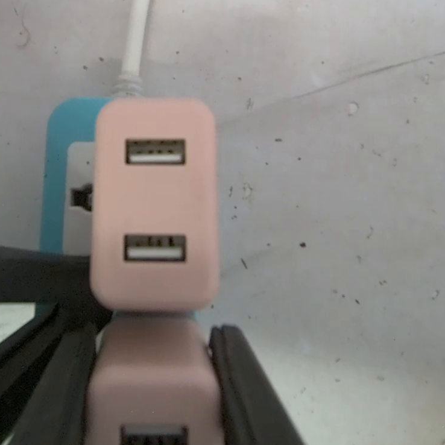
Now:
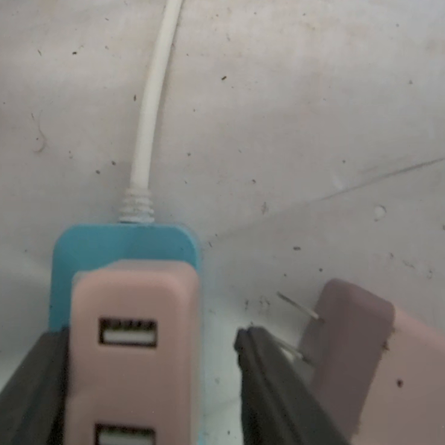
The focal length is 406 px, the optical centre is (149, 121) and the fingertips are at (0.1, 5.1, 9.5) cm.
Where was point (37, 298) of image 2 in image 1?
[23, 190]
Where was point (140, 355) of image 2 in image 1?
[169, 171]
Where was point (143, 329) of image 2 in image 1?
[169, 151]
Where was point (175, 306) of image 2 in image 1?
[203, 126]
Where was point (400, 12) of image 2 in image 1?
out of view
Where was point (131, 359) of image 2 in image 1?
[160, 174]
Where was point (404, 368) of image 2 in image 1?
[368, 243]
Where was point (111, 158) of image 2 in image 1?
[99, 55]
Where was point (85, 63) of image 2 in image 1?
out of view
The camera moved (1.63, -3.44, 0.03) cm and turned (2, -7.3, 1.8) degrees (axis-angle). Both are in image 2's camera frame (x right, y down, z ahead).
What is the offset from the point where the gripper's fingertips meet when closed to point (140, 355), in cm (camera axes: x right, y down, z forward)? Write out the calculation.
Match in image 1: (169, 171)
Lens distortion: small
With the camera's turn undone = (169, 171) rotated by (-2, 7.3, -1.8) degrees = (224, 185)
Shift in y = 185 − 355 = -170 px
Pixels from centre = 185 − 121 = 64 px
Depth = (focal length × move down − pixels from centre × move ahead) / shift = (406 × (-3.44) − 64 × 0.03) / (-170) = (-1396.64 − 1.92) / (-170) = -1398.56 / (-170) = 8.2 cm
Right of the camera ≈ -0.2 cm
Down from the camera ≈ 4.4 cm
From the fingertips = (right, down, depth) − fingertips = (-0.2, 4.4, 8.2) − (0.1, 5.1, 9.5) = (-0.3, -0.7, -1.3) cm
Is that point where the fingertips would close? maybe
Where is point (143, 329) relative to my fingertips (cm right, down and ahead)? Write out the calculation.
Match in image 1: (169, 151)
Lens distortion: small
With the camera's turn undone = (169, 151) rotated by (-2, 7.3, -1.8) degrees = (223, 164)
Shift in y = 164 − 329 = -165 px
Pixels from centre = 164 − 121 = 43 px
Depth = (focal length × move down − pixels from centre × move ahead) / shift = (406 × (-3.44) − 43 × 0.03) / (-165) = (-1396.64 − 1.29) / (-165) = -1397.93 / (-165) = 8.5 cm
Right of the camera ≈ -0.1 cm
Down from the camera ≈ 4.0 cm
From the fingertips = (right, down, depth) − fingertips = (-0.1, 4.0, 8.5) − (0.1, 5.1, 9.5) = (-0.2, -1.1, -1.0) cm
Is that point where the fingertips would close? maybe
